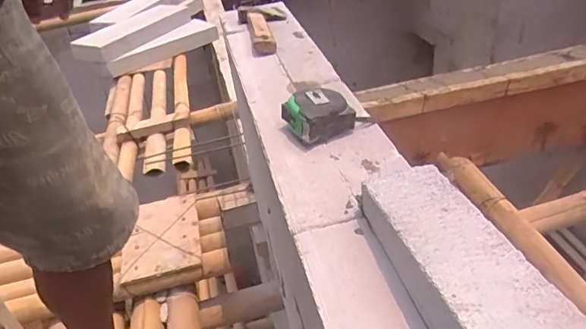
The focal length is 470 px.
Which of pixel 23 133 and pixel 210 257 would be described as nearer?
pixel 23 133

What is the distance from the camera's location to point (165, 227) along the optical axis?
43.87 inches

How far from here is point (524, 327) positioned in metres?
0.28

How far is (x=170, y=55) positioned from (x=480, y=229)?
2127 millimetres

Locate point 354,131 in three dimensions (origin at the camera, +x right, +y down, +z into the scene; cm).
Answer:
(7.8, -4.2, 60.1)

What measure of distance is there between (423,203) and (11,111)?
42.4 cm

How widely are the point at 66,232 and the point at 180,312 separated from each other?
1.607 ft

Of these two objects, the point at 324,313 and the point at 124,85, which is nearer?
the point at 324,313

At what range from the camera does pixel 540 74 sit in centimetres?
146.6

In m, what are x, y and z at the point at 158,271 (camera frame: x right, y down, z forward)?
(-0.285, 0.225, 1.001)

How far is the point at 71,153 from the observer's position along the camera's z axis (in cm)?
56.0

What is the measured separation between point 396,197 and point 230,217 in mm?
1081

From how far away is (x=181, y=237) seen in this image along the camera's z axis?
3.551 feet

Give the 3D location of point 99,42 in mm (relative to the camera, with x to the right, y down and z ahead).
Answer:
(-883, -555, 2156)

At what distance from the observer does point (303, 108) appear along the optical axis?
22.38 inches

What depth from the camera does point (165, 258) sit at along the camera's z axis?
103.3 centimetres

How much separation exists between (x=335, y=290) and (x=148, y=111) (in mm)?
1697

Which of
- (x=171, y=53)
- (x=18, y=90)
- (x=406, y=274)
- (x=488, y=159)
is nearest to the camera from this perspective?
(x=406, y=274)

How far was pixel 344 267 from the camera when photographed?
0.41 m

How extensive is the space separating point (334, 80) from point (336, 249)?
365mm

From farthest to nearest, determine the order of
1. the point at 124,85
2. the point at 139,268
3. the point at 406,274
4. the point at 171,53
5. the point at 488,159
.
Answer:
the point at 171,53
the point at 124,85
the point at 488,159
the point at 139,268
the point at 406,274

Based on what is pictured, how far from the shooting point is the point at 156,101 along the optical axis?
1.97 meters

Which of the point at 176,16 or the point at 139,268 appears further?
the point at 176,16
